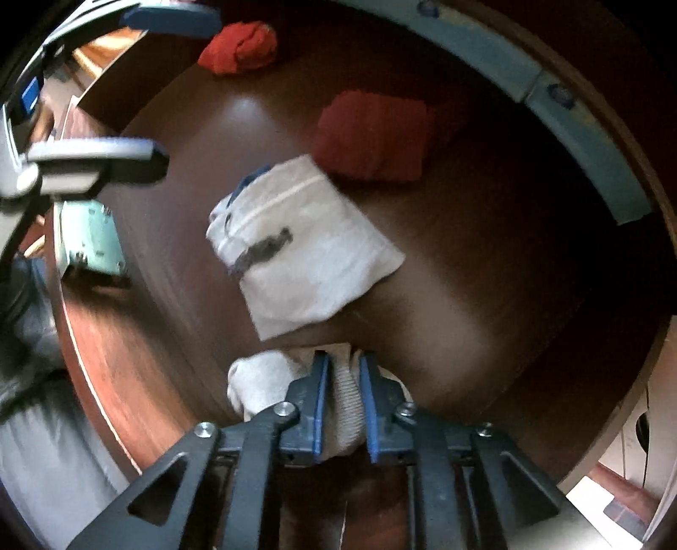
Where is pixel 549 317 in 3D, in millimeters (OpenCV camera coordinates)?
(139, 19, 132)

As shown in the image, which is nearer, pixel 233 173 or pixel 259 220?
pixel 259 220

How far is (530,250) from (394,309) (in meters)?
0.101

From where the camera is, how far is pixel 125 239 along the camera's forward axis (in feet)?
0.469

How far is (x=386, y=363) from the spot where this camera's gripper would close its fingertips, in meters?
0.024

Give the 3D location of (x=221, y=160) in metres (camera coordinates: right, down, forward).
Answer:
(-0.081, -0.086, 0.144)

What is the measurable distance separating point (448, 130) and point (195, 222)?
0.177 m

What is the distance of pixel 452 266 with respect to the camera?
0.136m

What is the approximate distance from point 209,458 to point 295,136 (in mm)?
170

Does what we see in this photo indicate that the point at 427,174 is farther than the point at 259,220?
Yes

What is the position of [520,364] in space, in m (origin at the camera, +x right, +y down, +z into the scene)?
(0.113, 0.048, 0.131)

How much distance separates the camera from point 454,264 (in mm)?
136

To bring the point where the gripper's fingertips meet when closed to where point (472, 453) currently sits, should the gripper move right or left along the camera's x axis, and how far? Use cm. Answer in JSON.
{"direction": "right", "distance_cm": 3.9}

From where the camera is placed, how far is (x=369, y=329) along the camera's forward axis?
0.136 metres

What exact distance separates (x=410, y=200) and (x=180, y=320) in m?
0.158

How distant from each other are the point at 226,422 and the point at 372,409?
0.104 m

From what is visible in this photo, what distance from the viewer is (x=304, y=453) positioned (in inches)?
2.56

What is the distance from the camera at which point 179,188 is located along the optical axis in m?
0.144

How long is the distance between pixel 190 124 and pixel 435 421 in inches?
9.47

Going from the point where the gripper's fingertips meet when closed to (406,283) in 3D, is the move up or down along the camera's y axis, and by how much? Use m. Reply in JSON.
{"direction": "up", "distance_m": 0.039}

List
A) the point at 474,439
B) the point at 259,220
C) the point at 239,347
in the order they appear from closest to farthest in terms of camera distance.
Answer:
the point at 474,439 → the point at 259,220 → the point at 239,347

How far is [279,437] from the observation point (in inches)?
2.72

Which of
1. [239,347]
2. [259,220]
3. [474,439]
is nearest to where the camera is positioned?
[474,439]

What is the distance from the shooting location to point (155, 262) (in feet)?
0.464

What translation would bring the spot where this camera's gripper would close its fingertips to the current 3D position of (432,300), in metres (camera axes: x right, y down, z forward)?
(0.047, -0.030, 0.006)

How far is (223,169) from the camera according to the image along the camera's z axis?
5.64 inches
